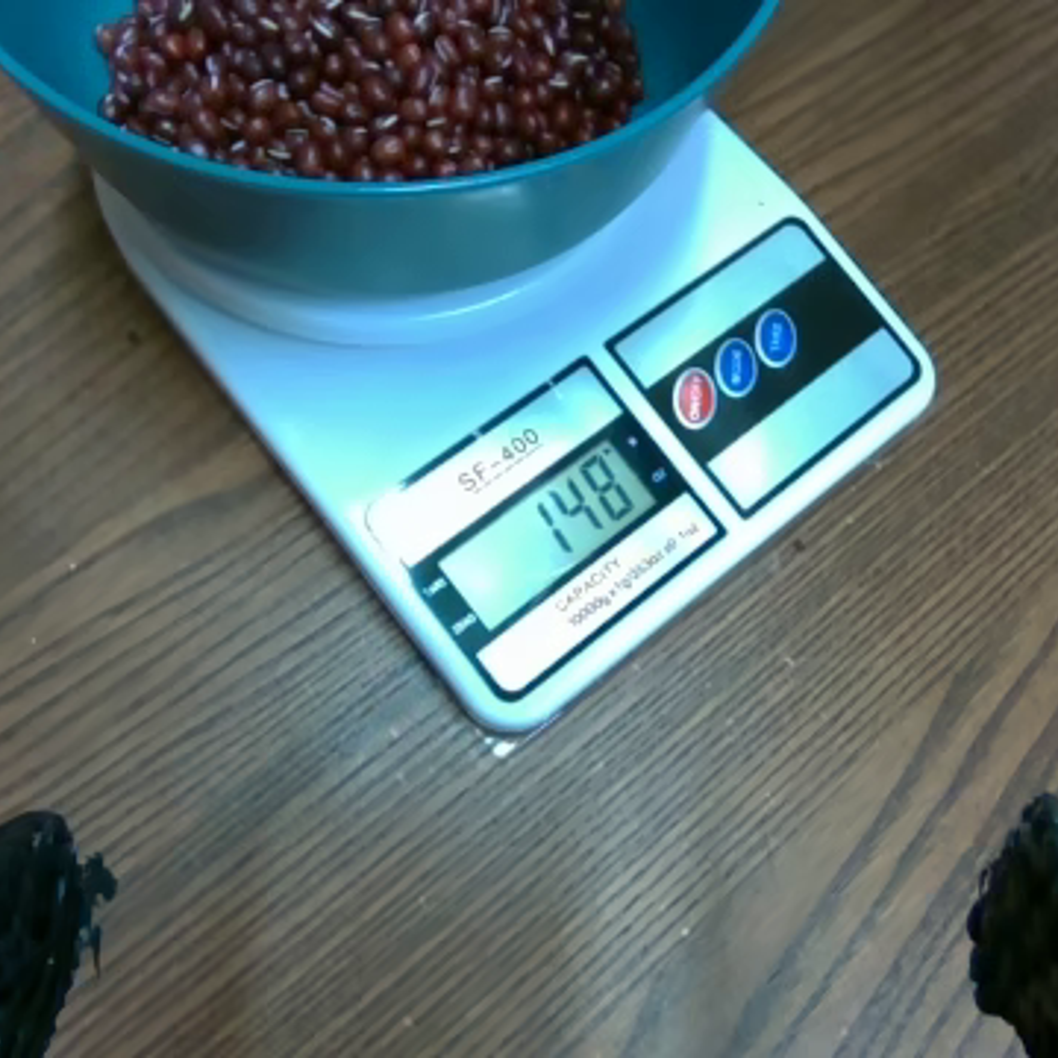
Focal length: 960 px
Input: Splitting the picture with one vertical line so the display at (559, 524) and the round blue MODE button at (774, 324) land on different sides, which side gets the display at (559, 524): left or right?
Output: left
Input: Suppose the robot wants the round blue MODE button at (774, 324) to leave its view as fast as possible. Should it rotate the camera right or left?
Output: left
